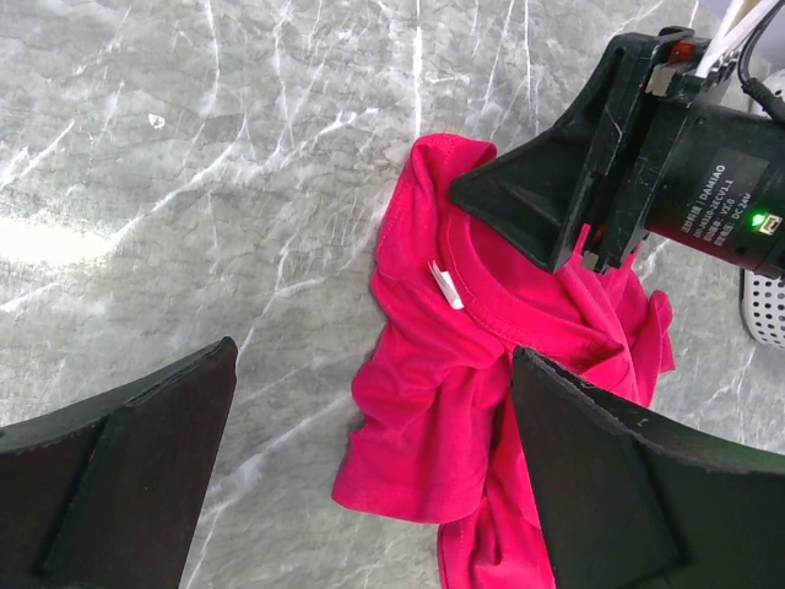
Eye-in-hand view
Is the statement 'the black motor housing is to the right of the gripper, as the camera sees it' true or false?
true

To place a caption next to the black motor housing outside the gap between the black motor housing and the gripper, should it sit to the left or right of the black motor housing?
right

